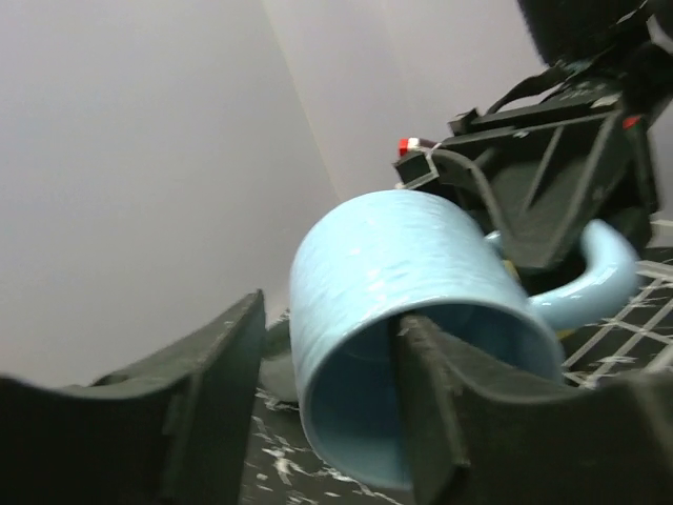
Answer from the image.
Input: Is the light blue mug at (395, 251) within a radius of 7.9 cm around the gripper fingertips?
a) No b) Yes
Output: b)
